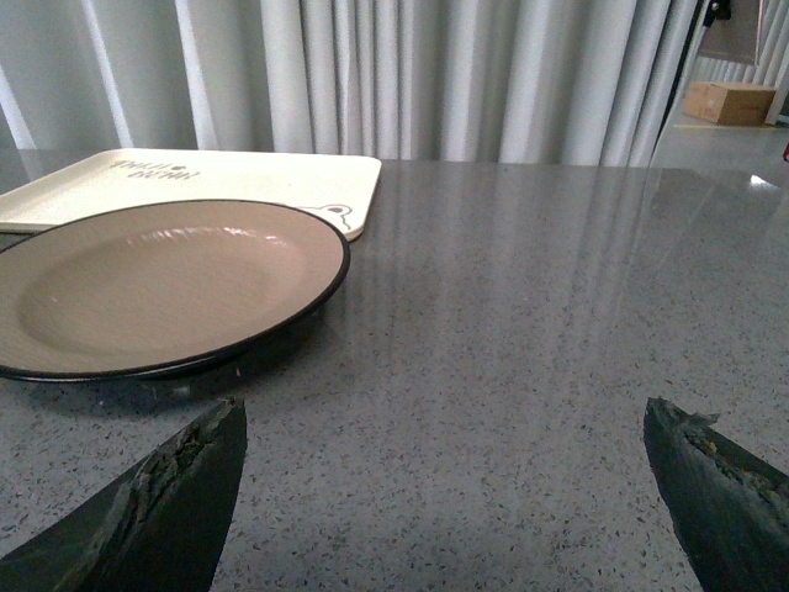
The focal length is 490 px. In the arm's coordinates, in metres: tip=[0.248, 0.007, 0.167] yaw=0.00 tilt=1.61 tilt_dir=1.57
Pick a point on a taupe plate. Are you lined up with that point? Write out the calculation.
Taupe plate: pixel (149, 290)
Going straight down, the gripper lands: below the picture
Offset right in the picture ~ -0.176 m
Offset up in the picture ~ 0.218 m
Picture right, in the arm's axes = (cos(yaw), sin(yaw)) = (cos(0.00), sin(0.00)) = (1.000, 0.000)
Picture up, in the arm's axes = (-sin(yaw), cos(yaw)) = (0.000, 1.000)
Move = offset right * picture right + offset up * picture up = -0.176 * (1.000, 0.000) + 0.218 * (0.000, 1.000) = (-0.176, 0.218) m
New position = tip + move = (0.248, 0.007) + (-0.176, 0.218) = (0.072, 0.225) m
Distance to move = sqrt((-0.176)**2 + 0.218**2) = 0.280 m
Lined up (within 0.02 m)? 0.280 >= 0.02, so no
